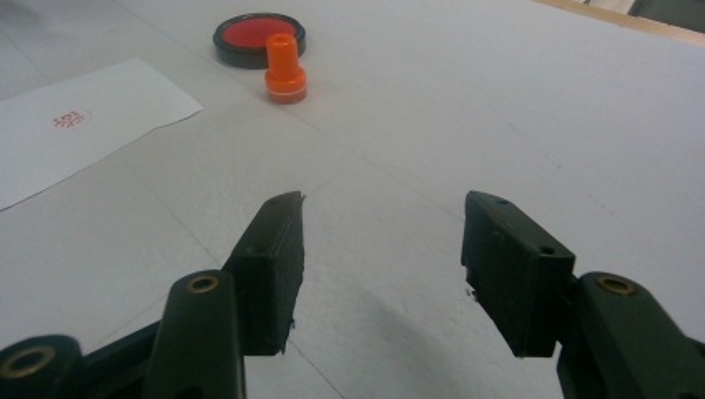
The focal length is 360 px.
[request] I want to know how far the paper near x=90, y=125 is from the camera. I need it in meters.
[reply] Maybe 0.215 m.
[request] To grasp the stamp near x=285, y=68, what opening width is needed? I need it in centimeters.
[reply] Roughly 2.1 cm.
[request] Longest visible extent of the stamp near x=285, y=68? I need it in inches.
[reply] around 1.6 in
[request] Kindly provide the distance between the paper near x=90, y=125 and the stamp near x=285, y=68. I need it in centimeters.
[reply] Straight line: 12.1 cm.
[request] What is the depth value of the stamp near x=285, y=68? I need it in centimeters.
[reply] About 21.9 cm.
